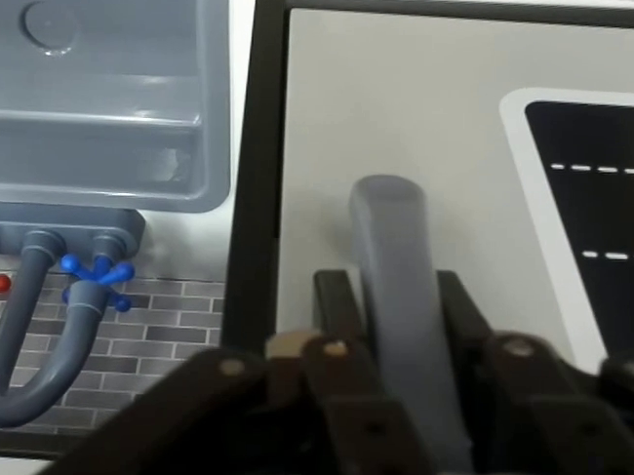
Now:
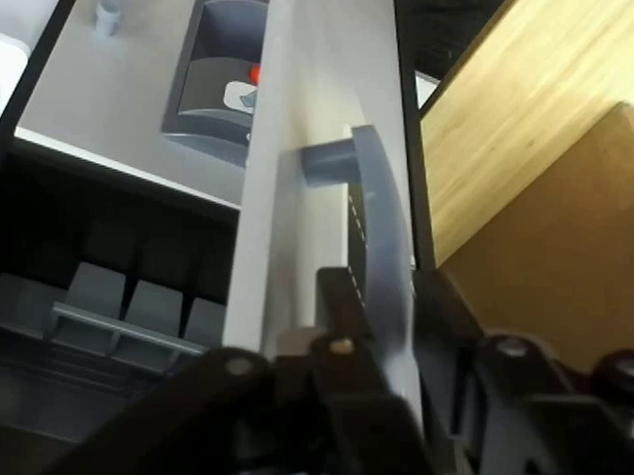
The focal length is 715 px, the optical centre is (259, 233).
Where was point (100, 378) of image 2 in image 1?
hidden
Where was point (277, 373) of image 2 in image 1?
on the gripper
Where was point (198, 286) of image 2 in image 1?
hidden
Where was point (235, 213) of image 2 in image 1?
out of view
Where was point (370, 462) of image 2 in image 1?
on the gripper
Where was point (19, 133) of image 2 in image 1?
out of view
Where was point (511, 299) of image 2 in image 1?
out of view
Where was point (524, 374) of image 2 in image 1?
on the gripper
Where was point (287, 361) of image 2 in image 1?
on the gripper
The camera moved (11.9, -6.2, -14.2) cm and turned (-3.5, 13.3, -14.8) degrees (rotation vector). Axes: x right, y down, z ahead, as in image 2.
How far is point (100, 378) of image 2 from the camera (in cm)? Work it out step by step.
In image 1: hidden, so can't triangulate
Depth ≈ 60.6 cm
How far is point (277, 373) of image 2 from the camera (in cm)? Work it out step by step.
In image 1: it moves with the camera, so can't triangulate
Depth ≈ 12.7 cm
